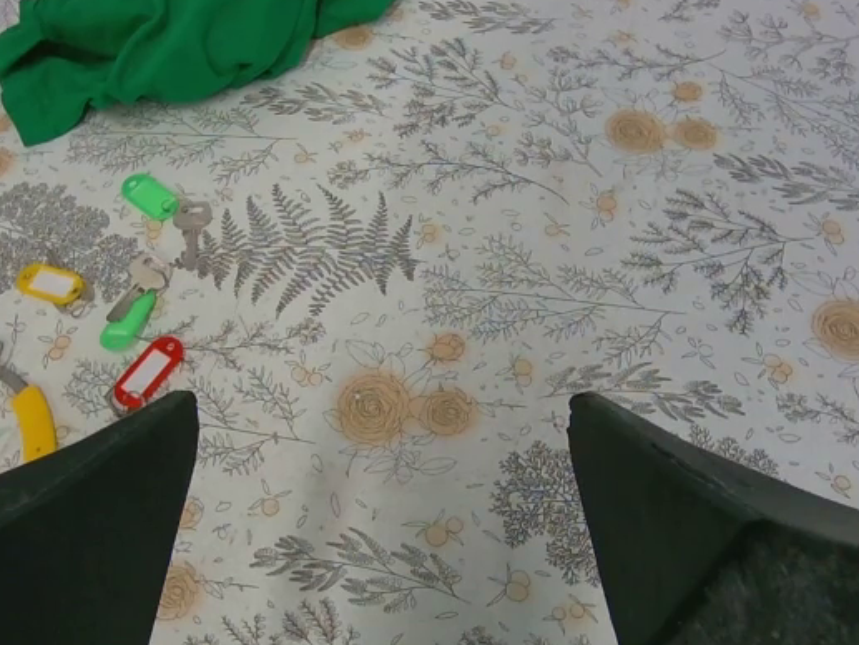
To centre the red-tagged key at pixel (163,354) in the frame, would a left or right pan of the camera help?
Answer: Left
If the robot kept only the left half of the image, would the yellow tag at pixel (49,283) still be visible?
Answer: Yes
